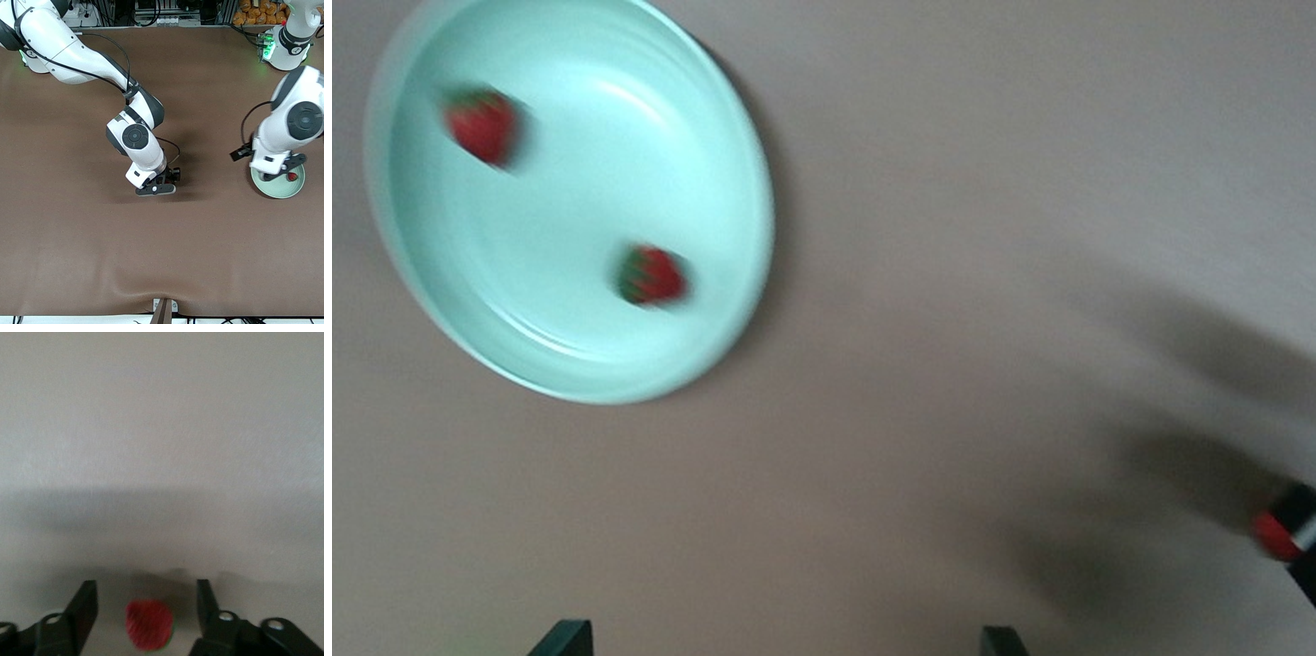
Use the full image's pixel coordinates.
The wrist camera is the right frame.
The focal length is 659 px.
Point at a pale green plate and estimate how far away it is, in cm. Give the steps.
Location: (714, 128)
Edge pixels: (371, 203), (773, 203)
Size in the image = 773 - 371 = 402 px
Real size ≈ 20.3 cm
Distance = focal length · real size / size in the image = 659 · 20.3 / 402 = 33.3 cm
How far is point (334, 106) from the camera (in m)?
0.34
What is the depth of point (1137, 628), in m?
0.39
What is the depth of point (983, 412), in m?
0.36
